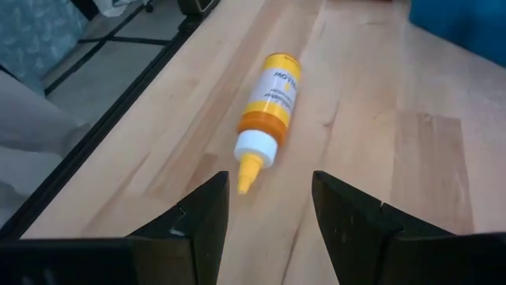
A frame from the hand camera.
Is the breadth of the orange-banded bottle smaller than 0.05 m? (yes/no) yes
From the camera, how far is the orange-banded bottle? about 0.170 m
